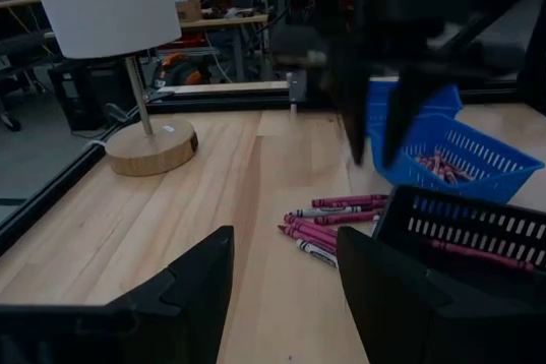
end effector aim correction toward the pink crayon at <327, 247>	right by 6 centimetres and down by 11 centimetres
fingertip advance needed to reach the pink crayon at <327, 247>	19 centimetres
